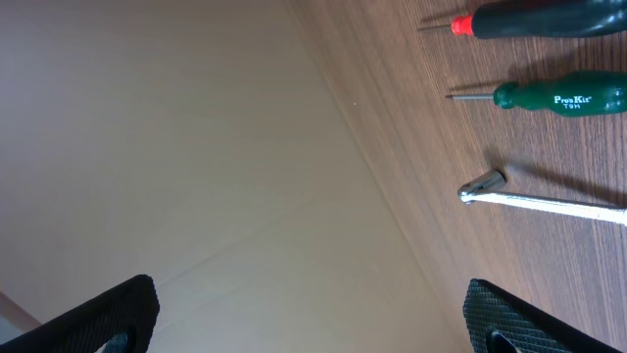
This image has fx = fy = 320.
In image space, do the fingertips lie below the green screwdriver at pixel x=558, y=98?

yes

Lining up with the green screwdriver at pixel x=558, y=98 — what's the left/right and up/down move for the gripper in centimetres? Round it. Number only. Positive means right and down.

[+12, -4]

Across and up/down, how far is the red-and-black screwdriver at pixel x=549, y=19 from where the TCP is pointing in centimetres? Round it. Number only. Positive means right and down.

[+10, -8]

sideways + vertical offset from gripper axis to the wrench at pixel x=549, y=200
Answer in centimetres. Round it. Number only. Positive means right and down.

[+15, +3]

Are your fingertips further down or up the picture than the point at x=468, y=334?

up

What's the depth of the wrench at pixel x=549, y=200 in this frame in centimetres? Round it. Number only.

20

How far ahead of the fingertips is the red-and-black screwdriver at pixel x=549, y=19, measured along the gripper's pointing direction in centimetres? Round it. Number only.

7

